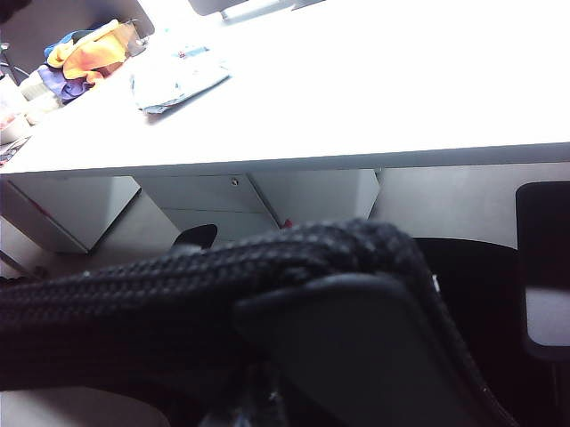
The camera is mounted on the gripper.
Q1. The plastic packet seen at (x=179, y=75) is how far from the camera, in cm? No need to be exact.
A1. about 94cm

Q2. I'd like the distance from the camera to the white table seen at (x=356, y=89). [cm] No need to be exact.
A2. about 62cm

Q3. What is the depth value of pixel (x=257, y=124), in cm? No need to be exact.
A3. about 68cm

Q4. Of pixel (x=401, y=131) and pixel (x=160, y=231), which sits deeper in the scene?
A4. pixel (x=160, y=231)

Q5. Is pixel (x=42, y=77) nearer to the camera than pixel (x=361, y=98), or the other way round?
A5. pixel (x=361, y=98)

